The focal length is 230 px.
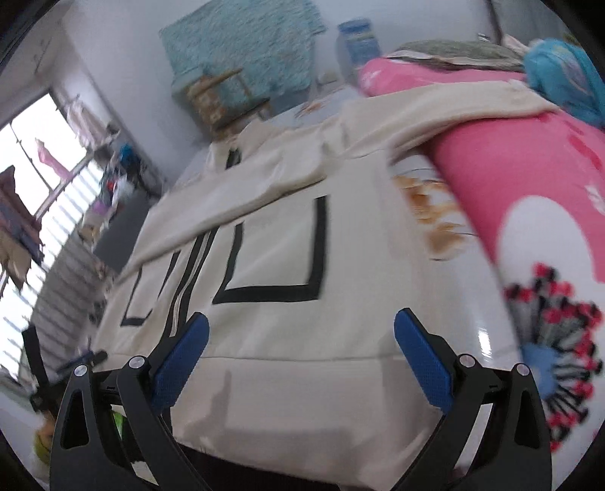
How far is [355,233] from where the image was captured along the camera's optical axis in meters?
0.202

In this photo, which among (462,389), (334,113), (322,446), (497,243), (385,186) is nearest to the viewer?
(462,389)

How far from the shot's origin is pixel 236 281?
226mm

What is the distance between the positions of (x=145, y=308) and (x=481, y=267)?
38.4 cm

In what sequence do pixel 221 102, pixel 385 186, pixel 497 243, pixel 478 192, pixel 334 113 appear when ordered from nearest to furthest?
pixel 497 243
pixel 478 192
pixel 385 186
pixel 334 113
pixel 221 102

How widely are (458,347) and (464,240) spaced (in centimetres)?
8.1

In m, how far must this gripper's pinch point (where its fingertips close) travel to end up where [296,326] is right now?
0.046

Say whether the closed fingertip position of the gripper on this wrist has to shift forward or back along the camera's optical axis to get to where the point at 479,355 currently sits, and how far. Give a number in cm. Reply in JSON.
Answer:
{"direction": "back", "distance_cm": 3.5}

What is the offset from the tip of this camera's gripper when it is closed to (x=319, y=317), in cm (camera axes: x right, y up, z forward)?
(1.3, -1.3, 3.8)

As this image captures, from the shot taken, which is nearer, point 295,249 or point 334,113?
point 295,249

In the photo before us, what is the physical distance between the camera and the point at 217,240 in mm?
291

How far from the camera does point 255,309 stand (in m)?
0.196

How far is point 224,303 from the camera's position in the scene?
211mm

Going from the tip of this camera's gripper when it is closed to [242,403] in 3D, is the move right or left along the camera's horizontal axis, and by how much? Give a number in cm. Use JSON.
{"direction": "left", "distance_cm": 4.7}

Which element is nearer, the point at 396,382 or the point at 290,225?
the point at 396,382

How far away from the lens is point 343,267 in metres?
0.187

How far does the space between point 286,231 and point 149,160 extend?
1.979m

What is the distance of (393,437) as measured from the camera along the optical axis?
0.316 ft

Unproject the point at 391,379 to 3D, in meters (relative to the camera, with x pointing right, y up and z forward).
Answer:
(0.056, -0.080, 0.119)

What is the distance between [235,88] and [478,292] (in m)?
2.137

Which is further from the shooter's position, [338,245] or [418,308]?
[338,245]

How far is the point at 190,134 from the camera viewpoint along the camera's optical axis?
66.06 inches

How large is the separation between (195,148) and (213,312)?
197.4cm

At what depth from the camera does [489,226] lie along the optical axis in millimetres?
145

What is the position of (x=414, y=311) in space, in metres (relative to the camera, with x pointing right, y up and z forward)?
(0.075, -0.040, 0.137)

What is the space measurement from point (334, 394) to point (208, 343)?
4.83 inches

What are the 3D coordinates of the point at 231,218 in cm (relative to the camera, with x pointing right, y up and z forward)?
(-9.3, 4.2, 30.4)
